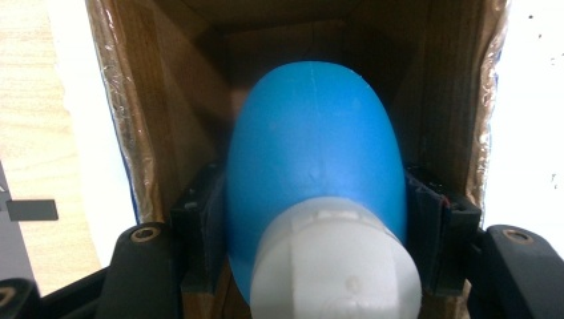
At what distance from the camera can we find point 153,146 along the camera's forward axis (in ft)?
0.28

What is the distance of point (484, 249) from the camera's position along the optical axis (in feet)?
0.21

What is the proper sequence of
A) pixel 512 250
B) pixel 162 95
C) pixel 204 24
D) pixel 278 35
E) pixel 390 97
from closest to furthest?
pixel 512 250 < pixel 162 95 < pixel 390 97 < pixel 204 24 < pixel 278 35

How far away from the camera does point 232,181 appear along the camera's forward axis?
81mm

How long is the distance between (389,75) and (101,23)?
11.2 centimetres

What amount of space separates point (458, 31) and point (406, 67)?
3.3 centimetres

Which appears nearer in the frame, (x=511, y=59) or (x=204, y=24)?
(x=204, y=24)

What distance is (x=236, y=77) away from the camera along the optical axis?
9.18 inches

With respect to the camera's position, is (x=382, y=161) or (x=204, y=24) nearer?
(x=382, y=161)

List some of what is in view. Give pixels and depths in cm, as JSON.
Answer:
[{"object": "white cap", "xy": [337, 262], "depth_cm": 5.4}]

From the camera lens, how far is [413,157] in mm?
103

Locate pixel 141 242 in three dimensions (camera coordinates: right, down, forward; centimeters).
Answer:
(-3.1, 1.8, 6.3)

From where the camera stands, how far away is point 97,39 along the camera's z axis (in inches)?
2.75

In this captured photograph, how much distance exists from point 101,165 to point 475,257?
282 millimetres

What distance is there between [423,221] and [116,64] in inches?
3.52

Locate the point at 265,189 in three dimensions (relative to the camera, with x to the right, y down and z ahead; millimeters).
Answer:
(-4, 7, 74)

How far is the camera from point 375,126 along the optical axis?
0.08m

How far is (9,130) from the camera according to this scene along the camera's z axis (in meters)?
0.26
